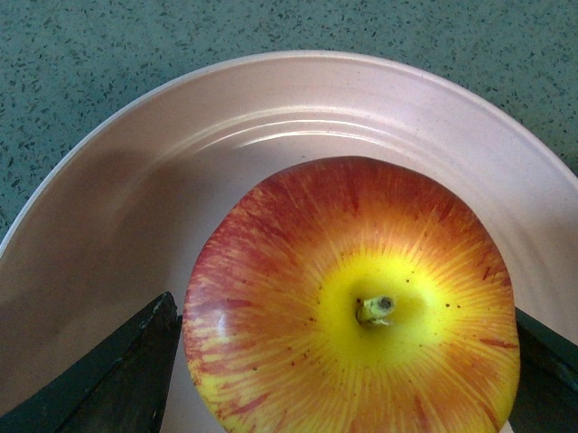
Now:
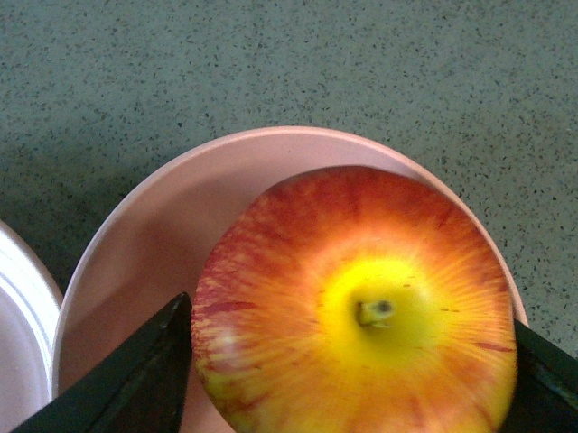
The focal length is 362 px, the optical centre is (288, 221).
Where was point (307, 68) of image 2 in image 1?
out of view
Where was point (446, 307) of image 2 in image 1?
moved
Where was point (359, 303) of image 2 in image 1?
moved
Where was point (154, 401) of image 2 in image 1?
on the gripper
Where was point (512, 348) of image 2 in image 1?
on the gripper
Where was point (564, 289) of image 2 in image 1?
out of view
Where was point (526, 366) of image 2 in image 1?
on the gripper
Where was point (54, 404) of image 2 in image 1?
on the gripper
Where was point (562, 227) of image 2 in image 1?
out of view
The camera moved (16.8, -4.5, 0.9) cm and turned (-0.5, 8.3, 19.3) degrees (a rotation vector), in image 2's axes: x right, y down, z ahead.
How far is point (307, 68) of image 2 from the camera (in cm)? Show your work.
In image 1: out of view, so can't triangulate
Depth ≈ 19.9 cm
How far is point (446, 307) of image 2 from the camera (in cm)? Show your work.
In image 1: it moved, so can't triangulate
Depth ≈ 7.1 cm
